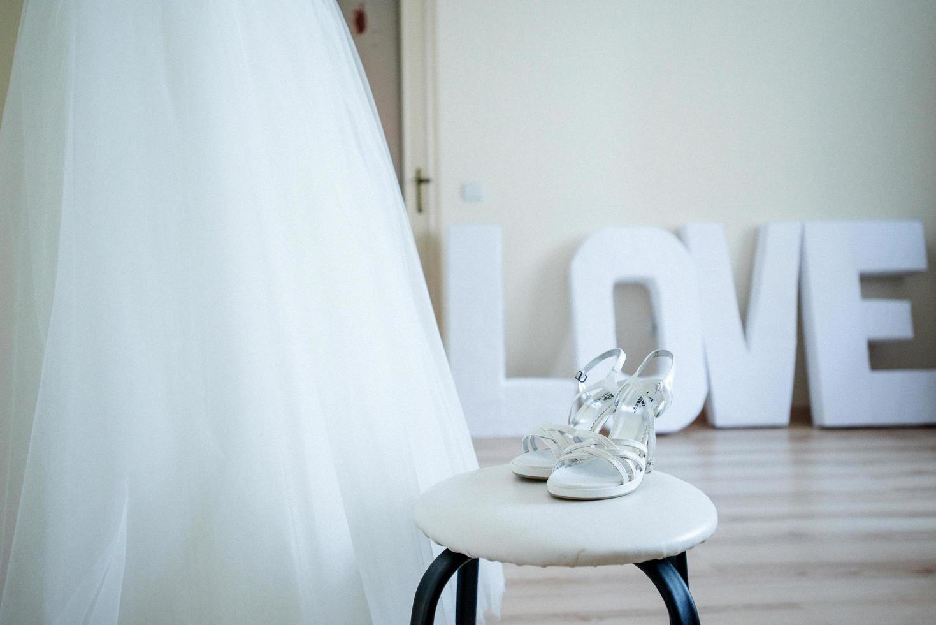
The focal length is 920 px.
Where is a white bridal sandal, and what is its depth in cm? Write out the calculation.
Location: (622, 445)
Edge pixels: (573, 497), (674, 361)
Size in the image = √((674 − 573)² + (497 − 361)²) = 169 px
Physical size ≈ 20.0 cm
Distance from the camera = focal length × physical size / size in the image = 920 × 20.0 / 169 = 108.9 cm
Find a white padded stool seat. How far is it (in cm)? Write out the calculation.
Location: (562, 524)
Edge pixels: (414, 515), (714, 524)
Size in the image = √((714 − 414)² + (524 − 515)²) = 300 px
Physical size ≈ 30.8 cm
Distance from the camera = focal length × physical size / size in the image = 920 × 30.8 / 300 = 94.5 cm
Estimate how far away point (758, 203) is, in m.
3.407
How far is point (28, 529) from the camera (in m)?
1.033
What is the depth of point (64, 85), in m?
1.104
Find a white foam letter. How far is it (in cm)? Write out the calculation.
Location: (764, 331)
Edge pixels: (752, 425), (760, 229)
Size in the image = √((760 − 752)² + (425 − 229)²) = 196 px
Physical size ≈ 67.5 cm
Distance from the camera = focal length × physical size / size in the image = 920 × 67.5 / 196 = 316.8 cm
